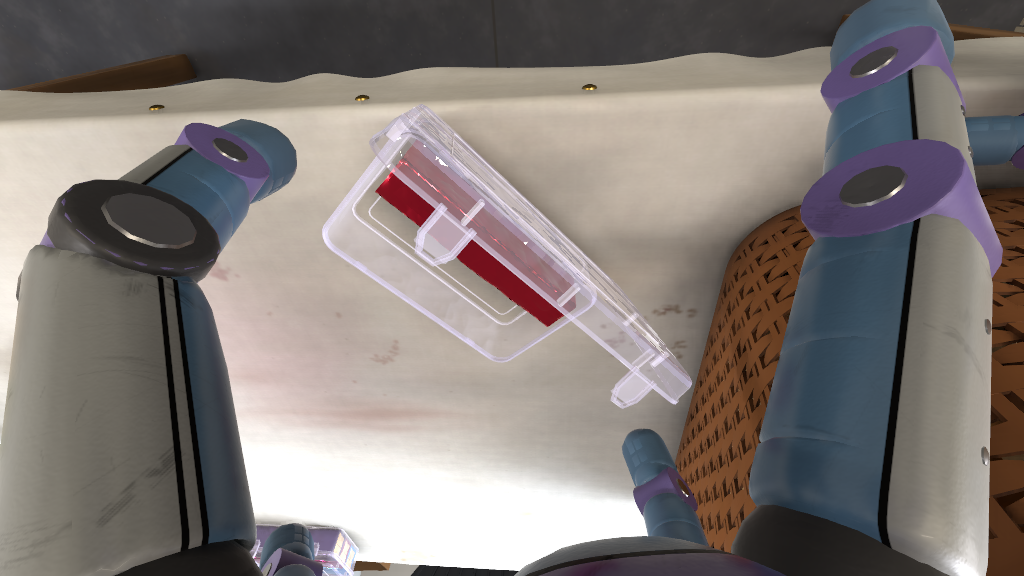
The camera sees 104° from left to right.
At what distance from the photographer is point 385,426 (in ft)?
1.561

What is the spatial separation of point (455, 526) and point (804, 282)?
2.304ft

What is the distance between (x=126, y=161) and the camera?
11.30 inches

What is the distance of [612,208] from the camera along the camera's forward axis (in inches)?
11.16

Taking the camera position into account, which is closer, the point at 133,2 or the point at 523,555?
the point at 523,555

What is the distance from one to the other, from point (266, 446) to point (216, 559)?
1.920ft

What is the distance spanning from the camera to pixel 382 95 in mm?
275

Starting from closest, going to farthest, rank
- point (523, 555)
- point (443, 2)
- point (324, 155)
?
point (324, 155) < point (523, 555) < point (443, 2)

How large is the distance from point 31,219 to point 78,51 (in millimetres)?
1015

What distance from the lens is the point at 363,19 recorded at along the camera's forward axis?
864 millimetres

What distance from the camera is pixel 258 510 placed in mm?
656

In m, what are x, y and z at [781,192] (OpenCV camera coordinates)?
(0.180, -0.064, 0.268)

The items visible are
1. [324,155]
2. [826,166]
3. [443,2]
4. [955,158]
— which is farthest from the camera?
[443,2]

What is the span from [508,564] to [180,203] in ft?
2.727

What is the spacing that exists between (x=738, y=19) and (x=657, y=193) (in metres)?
0.813

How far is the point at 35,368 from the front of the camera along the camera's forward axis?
0.051 metres

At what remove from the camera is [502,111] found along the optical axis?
249mm

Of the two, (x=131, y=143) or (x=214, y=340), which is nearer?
(x=214, y=340)

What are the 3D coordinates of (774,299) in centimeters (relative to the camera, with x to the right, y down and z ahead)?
(14.8, 0.6, 22.6)

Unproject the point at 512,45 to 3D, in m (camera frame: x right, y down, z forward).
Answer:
(0.001, -0.528, 0.875)

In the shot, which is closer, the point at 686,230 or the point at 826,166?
the point at 826,166

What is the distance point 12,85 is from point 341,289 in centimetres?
137.7

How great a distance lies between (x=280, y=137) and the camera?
0.125m
